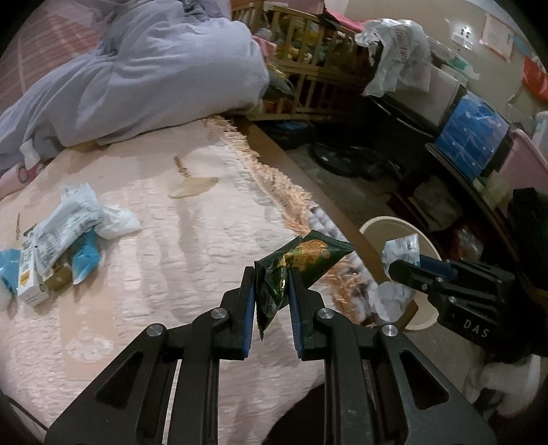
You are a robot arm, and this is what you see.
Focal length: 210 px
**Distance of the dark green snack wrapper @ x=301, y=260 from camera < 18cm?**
Yes

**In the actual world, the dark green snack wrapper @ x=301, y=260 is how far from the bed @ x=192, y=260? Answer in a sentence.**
The real-world distance between the dark green snack wrapper @ x=301, y=260 and the bed @ x=192, y=260 is approximately 13.3cm.

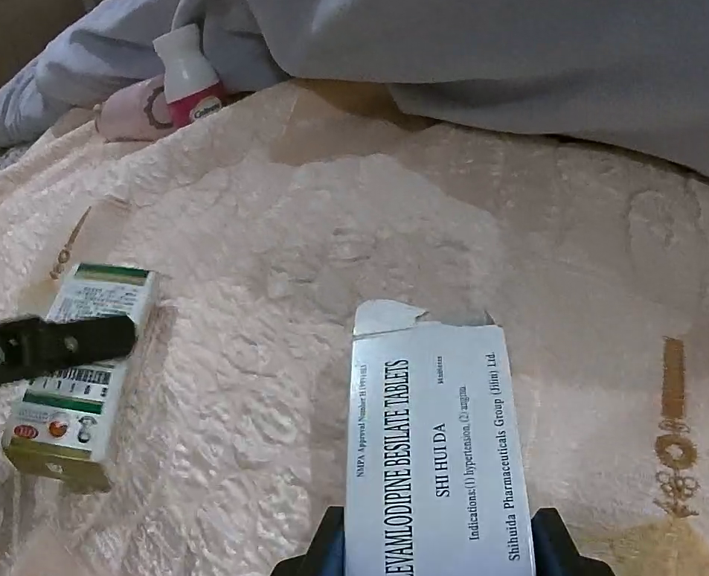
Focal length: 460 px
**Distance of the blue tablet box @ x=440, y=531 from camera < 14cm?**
Yes

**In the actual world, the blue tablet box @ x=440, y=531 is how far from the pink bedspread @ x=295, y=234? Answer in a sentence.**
The real-world distance between the blue tablet box @ x=440, y=531 and the pink bedspread @ x=295, y=234 is approximately 16.5cm.

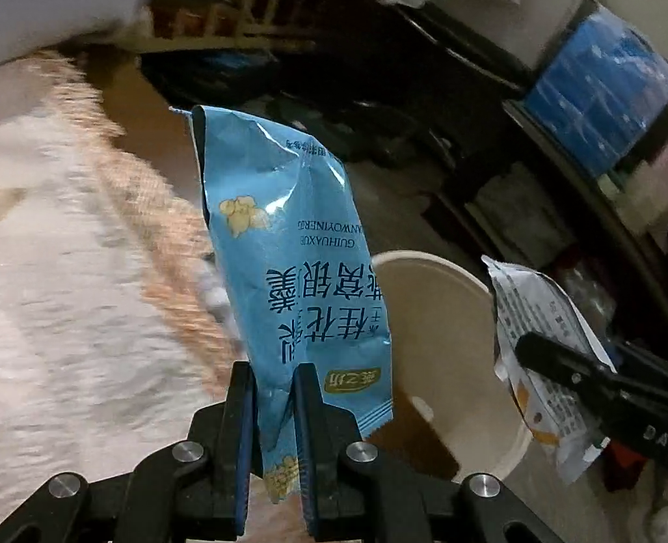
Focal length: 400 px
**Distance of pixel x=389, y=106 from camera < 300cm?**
Yes

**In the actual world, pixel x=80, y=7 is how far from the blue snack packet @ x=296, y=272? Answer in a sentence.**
The real-world distance between pixel x=80, y=7 and the blue snack packet @ x=296, y=272 is approximately 31.5cm.

